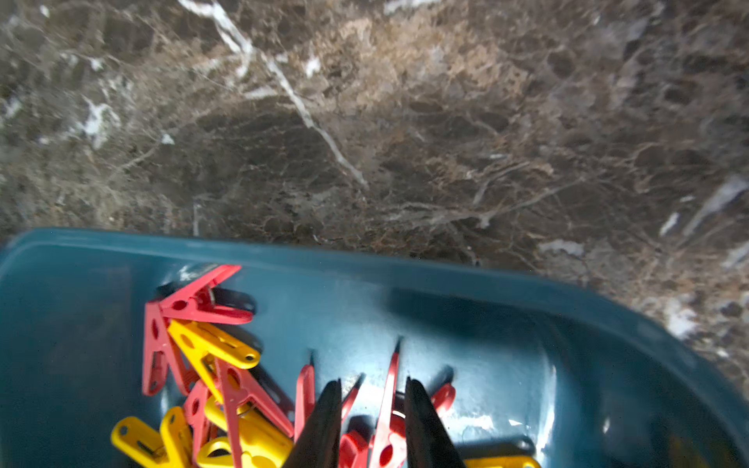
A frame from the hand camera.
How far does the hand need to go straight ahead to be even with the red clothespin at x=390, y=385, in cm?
2.0

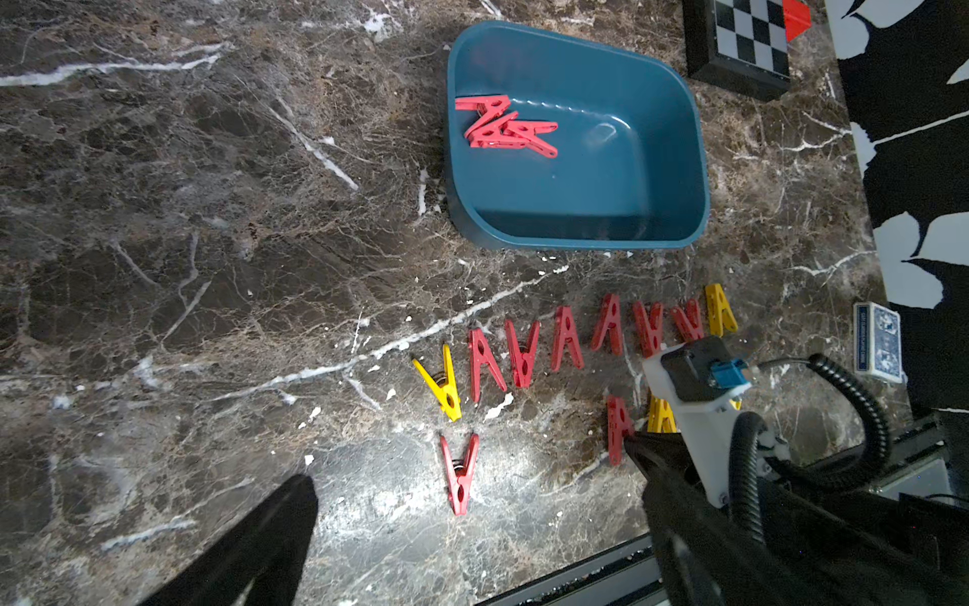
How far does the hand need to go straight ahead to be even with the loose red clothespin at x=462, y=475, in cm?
11.5

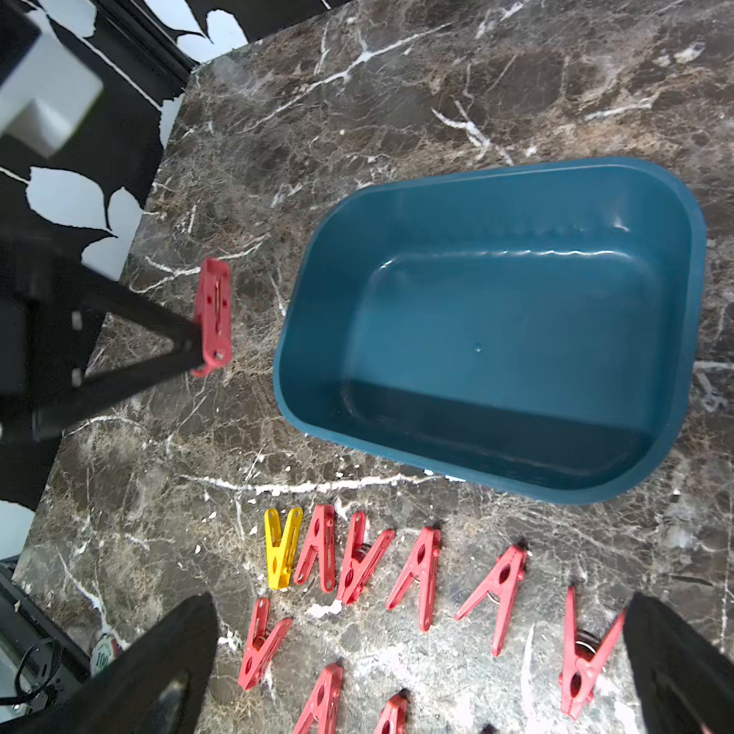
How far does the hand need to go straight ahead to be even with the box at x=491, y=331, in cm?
20.8

